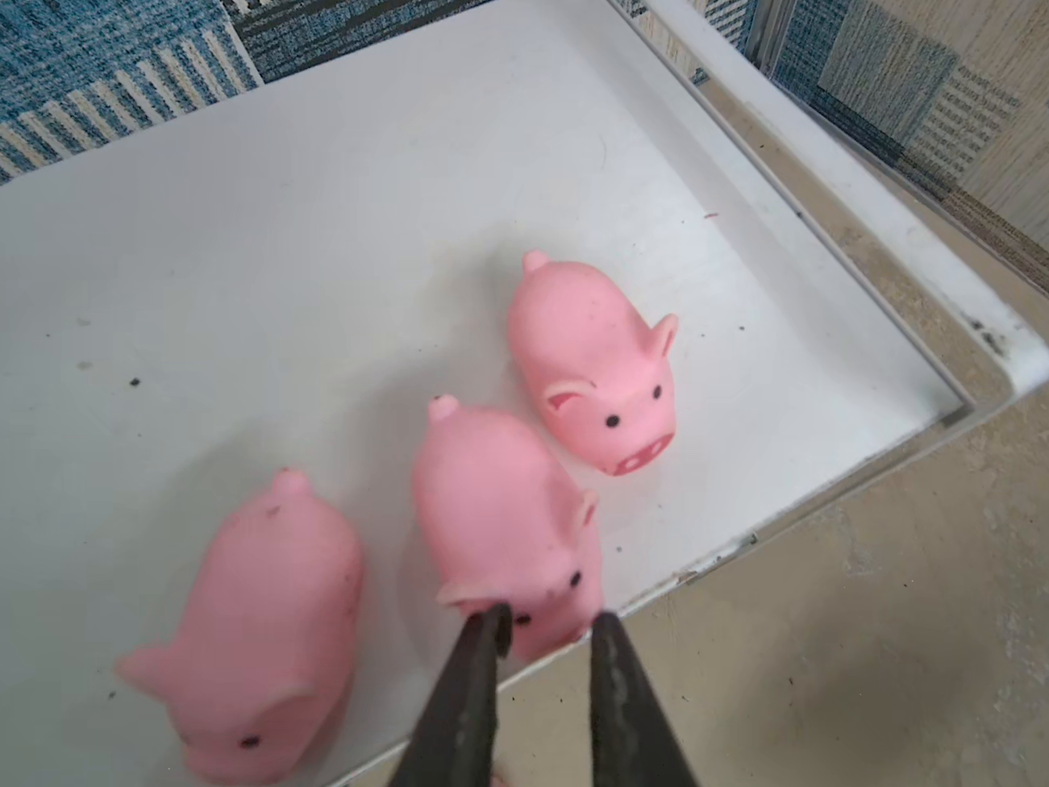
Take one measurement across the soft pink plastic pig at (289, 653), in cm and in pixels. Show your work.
True size ~ 3.3 cm
Edge pixels: (194, 582), (344, 695)
Apparent size = sqrt((344 - 194)**2 + (695 - 582)**2) = 188 px
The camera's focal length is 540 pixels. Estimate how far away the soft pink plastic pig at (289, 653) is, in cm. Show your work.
Depth = focal length * true size / apparent size = 540 * 3.3 / 188 = 9.5 cm
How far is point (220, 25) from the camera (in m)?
0.369
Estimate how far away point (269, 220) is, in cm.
16.8
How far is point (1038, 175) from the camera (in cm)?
52.4
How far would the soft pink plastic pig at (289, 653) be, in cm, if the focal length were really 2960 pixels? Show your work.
Depth = focal length * true size / apparent size = 2960 * 3.3 / 188 = 52.0 cm
